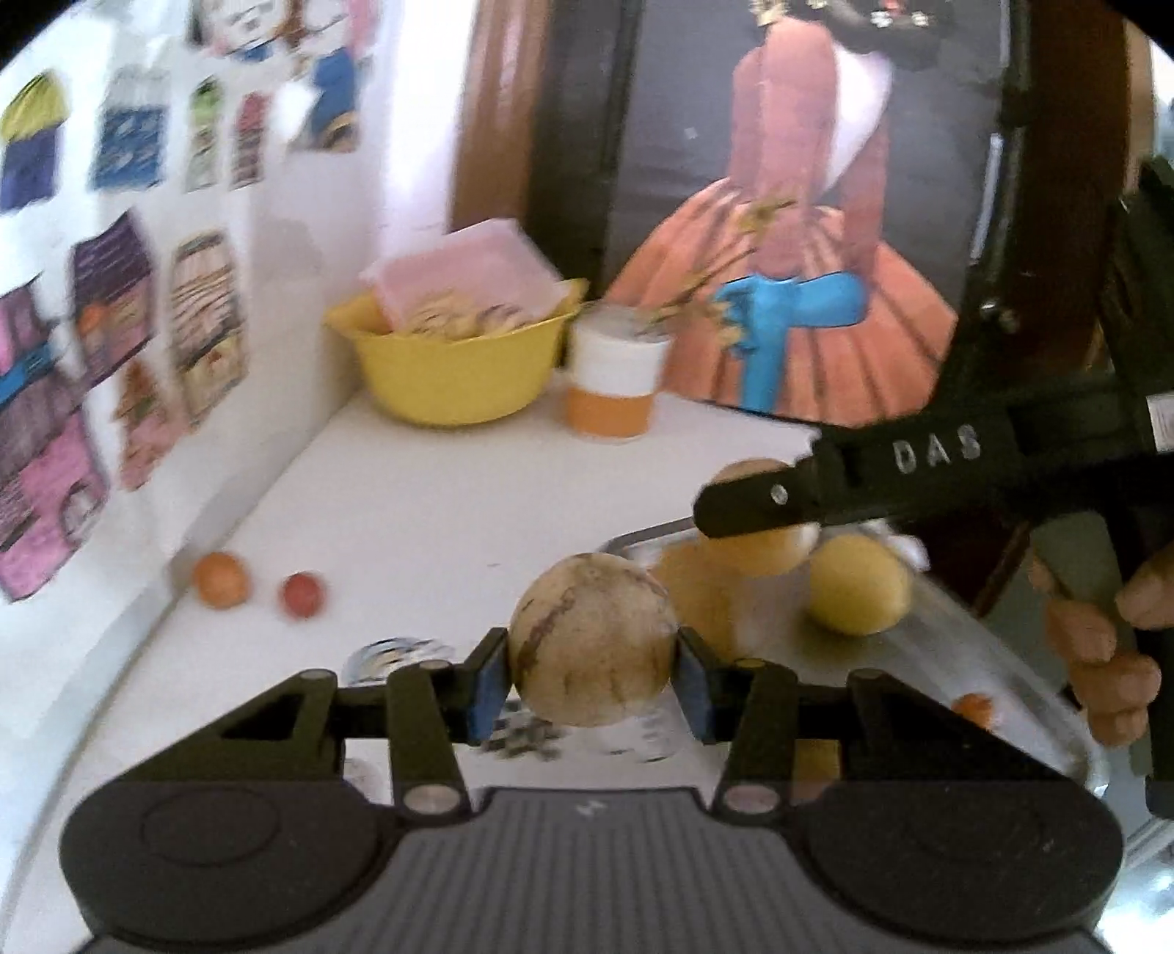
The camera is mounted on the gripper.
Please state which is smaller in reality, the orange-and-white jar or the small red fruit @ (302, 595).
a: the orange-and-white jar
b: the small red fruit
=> b
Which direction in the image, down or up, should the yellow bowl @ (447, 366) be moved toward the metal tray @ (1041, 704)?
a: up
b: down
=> b
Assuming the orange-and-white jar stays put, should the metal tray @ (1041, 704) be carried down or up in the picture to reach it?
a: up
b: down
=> a
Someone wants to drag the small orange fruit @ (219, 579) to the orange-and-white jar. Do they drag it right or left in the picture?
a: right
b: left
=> a
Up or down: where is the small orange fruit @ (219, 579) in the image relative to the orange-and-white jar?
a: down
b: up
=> a
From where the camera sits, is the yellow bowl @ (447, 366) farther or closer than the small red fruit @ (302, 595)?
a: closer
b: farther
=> b
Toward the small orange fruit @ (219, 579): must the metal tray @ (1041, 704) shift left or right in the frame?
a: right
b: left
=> b
